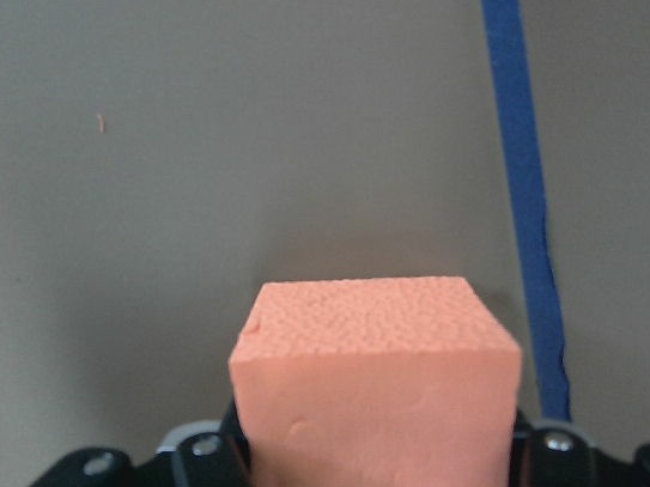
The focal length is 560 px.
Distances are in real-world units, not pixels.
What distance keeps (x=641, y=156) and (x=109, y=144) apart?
154 mm

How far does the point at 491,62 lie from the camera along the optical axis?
0.514 feet

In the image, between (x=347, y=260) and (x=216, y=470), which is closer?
(x=216, y=470)

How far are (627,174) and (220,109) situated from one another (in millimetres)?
118

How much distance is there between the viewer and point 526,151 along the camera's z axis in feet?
0.527

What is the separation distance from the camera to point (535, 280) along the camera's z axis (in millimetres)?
167

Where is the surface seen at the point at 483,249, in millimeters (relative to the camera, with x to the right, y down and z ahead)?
(47, 2, 166)

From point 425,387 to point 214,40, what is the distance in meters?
0.111

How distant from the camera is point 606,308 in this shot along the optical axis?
167mm

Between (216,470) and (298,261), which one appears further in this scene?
(298,261)

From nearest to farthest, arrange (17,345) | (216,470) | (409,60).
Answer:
1. (216,470)
2. (409,60)
3. (17,345)

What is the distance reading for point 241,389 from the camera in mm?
112

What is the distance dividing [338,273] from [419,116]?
2.03 inches

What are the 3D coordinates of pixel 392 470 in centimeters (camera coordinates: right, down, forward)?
(1.4, 4.7, 11.5)

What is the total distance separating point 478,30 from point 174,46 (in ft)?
0.280

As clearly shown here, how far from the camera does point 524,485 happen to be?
0.096 metres

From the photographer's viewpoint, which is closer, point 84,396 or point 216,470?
point 216,470

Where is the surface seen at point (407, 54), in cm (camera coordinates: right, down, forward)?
(2.3, -5.3, 15.8)

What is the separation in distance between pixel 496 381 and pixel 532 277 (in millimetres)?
65

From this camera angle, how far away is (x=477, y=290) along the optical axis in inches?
6.63

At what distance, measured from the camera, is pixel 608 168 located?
0.160 metres

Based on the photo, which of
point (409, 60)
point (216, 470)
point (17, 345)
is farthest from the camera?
point (17, 345)

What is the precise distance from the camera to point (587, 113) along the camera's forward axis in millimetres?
158
